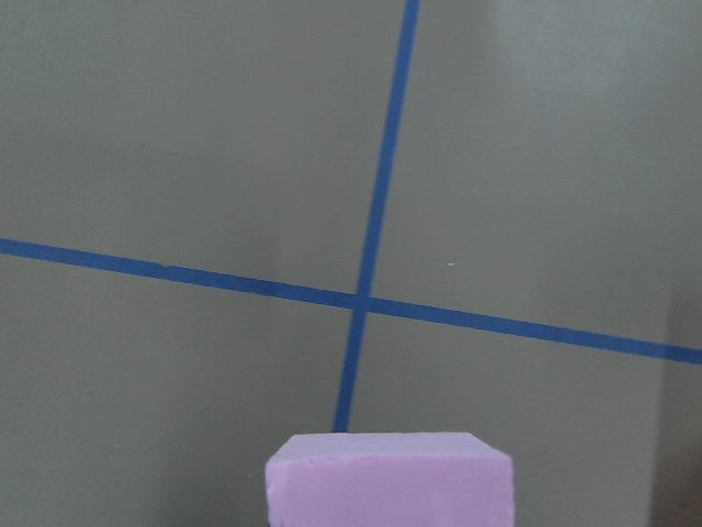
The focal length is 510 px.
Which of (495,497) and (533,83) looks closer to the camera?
(495,497)

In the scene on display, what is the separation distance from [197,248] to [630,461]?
32.4 centimetres

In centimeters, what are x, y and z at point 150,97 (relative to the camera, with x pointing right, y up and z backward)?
(-13.8, 11.6, -35.0)

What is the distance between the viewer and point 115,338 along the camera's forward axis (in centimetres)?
33.4

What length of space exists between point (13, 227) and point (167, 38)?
165mm

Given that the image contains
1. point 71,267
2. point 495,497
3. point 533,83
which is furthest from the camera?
point 533,83

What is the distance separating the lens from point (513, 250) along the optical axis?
0.351m

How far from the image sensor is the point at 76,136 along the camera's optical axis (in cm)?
34.5

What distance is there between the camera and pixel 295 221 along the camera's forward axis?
13.63 inches

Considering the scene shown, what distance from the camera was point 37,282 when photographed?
1.101 ft

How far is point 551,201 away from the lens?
355 mm

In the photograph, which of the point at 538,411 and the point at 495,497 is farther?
the point at 538,411

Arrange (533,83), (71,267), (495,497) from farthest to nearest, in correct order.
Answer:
(533,83)
(71,267)
(495,497)

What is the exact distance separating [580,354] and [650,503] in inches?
4.30

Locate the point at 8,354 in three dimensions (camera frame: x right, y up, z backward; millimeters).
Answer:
(-224, -58, -331)

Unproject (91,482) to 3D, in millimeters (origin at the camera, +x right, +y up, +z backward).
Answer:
(-167, -139, -326)

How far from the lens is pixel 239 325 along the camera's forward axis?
0.338 m

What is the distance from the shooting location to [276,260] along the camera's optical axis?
0.343 metres

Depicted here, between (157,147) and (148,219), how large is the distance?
4.9 cm

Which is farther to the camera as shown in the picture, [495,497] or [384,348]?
[384,348]

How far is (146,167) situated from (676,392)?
39.2 cm

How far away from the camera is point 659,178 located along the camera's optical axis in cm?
35.9

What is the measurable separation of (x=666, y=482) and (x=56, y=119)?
481 millimetres
